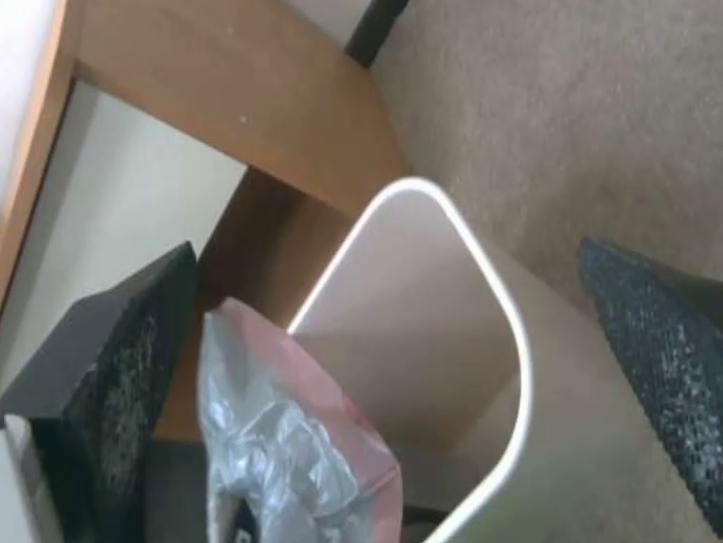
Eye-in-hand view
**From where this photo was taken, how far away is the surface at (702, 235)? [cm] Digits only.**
41.8

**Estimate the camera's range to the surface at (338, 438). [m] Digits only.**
0.307

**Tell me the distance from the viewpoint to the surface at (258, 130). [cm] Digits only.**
44.4

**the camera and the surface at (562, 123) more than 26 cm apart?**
yes

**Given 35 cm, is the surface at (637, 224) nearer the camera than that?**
no

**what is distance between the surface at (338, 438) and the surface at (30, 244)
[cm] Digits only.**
31.1

